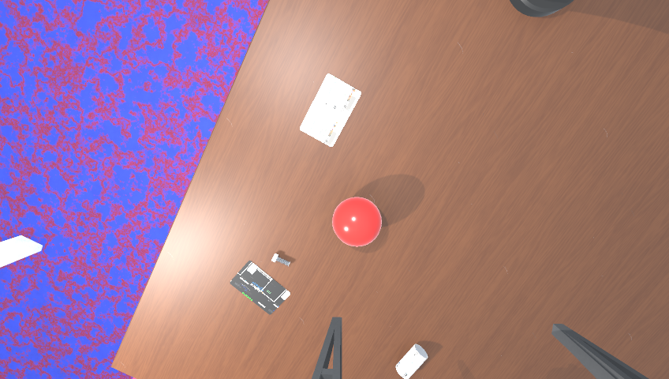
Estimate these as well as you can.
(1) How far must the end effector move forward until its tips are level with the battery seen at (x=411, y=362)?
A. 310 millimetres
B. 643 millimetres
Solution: A. 310 millimetres
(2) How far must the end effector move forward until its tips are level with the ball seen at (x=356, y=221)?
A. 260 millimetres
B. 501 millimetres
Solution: A. 260 millimetres
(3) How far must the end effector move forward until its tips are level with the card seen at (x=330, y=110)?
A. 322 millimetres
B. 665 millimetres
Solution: A. 322 millimetres
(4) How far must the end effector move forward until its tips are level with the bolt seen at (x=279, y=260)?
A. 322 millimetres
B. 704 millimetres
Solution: A. 322 millimetres
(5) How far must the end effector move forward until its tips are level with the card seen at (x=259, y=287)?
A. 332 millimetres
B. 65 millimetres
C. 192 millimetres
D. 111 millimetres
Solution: A. 332 millimetres
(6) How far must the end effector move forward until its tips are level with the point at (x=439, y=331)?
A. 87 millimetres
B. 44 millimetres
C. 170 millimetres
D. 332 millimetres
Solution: D. 332 millimetres
